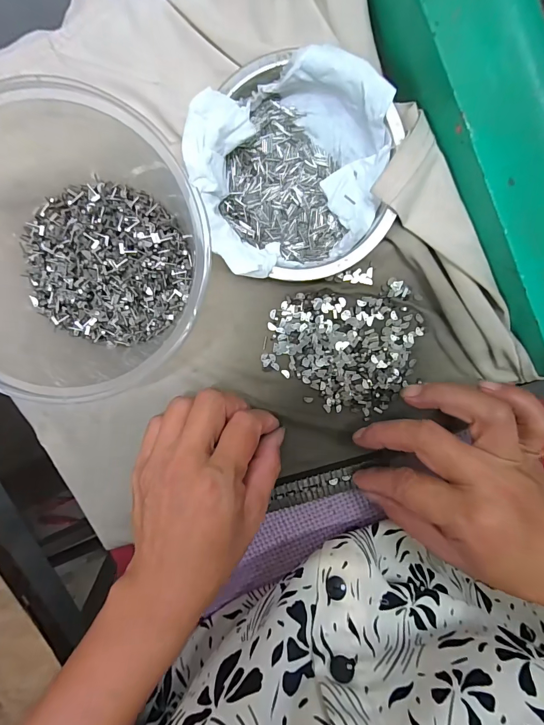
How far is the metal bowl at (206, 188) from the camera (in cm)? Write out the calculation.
Edge pixels: (293, 49), (293, 282)
Actual size: about 13.7 cm
Size in pixels = 282 - 49 = 233 px
Focal length: about 370 px
Depth = focal length * actual size / size in pixels = 370 * 13.7 / 233 = 21.8 cm
